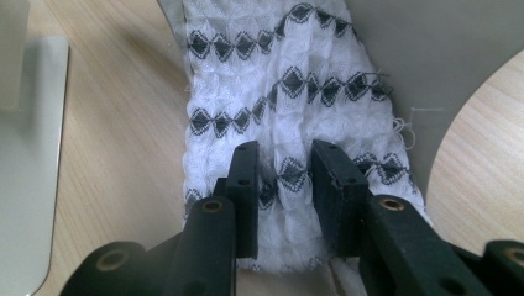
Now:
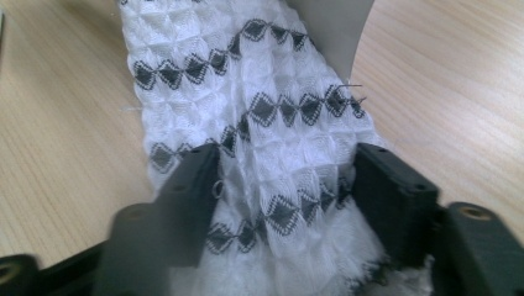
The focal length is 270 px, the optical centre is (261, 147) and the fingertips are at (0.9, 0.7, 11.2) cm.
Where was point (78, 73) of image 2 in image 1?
[137, 109]
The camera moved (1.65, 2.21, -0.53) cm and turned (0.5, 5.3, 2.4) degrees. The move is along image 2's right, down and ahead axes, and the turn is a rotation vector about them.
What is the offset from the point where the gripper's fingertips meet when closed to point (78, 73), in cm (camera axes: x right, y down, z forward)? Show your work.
Match in image 1: (137, 109)
Lens distortion: small
Without the rotation = (137, 109) rotated by (-0.5, -5.3, -2.4) degrees = (104, 116)
Shift in y = 116 - 73 = 43 px
Pixels from centre = 116 - 147 = -31 px
Depth = (focal length * move down - pixels from centre * move ahead) / shift = (270 * 2.21 - (-31) * (-0.53)) / 43 = (596.7 - 16.43) / 43 = 580.27 / 43 = 13.5 cm
Right of the camera ~ -9.3 cm
Down from the camera ~ -3.8 cm
Offset = (right, down, depth) - fingertips = (-9.3, -3.8, 13.5) - (0.9, 0.7, 11.2) = (-10.2, -4.5, 2.3) cm
Between the fingers? no
